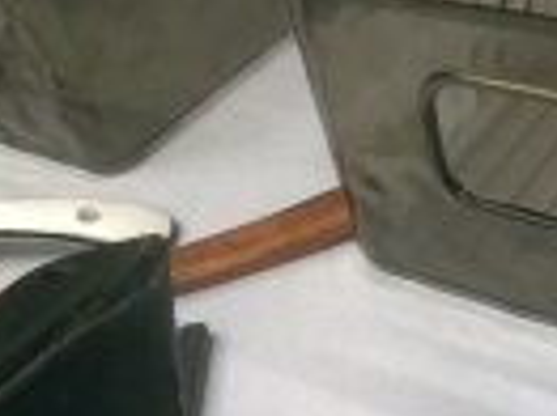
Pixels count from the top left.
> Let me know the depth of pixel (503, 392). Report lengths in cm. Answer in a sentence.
That's 18.6 cm.
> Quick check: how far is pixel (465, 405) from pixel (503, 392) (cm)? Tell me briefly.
Roughly 0.8 cm in a straight line.
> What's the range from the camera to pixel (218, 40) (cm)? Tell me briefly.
Around 30.4 cm.
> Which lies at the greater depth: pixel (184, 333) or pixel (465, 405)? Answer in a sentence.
Pixel (184, 333) is more distant.
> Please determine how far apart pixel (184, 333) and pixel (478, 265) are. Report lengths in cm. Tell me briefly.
Looks like 7.1 cm.
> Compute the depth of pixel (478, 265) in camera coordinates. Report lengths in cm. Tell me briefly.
19.7 cm, roughly.
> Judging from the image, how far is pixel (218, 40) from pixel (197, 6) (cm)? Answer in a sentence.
My estimate is 1.4 cm.
